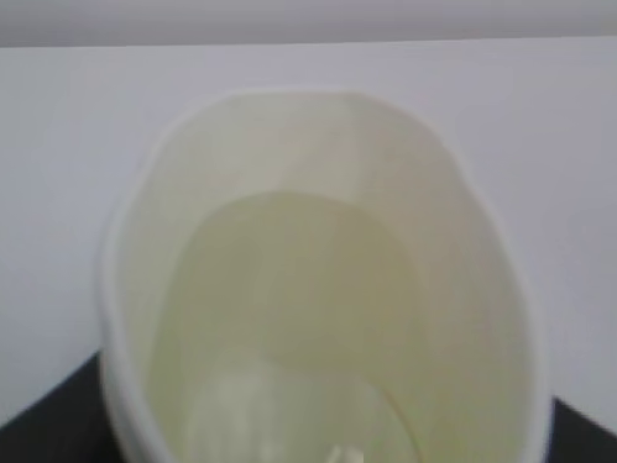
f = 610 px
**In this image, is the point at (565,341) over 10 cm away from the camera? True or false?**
true

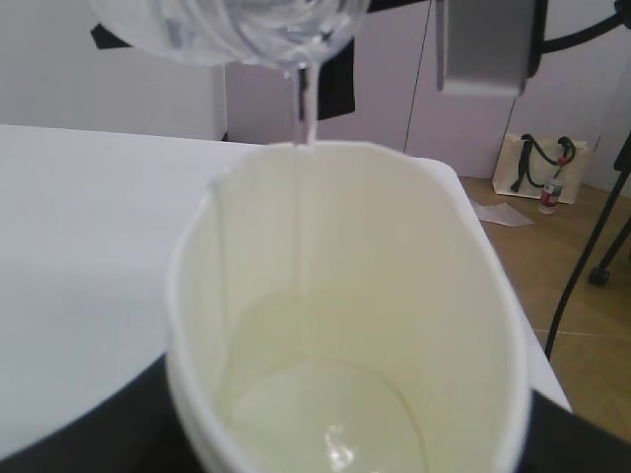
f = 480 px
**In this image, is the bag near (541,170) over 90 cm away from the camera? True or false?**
true

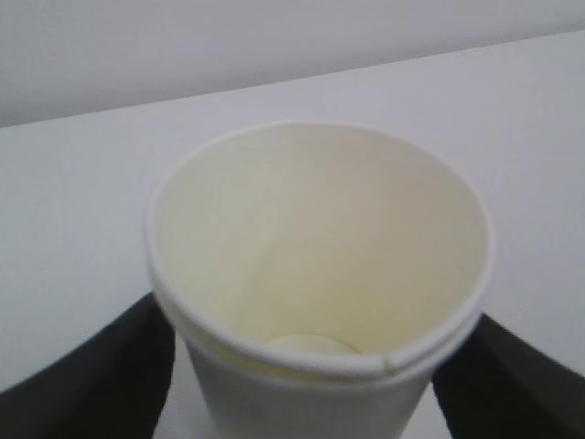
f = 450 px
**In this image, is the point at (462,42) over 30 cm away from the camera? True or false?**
true

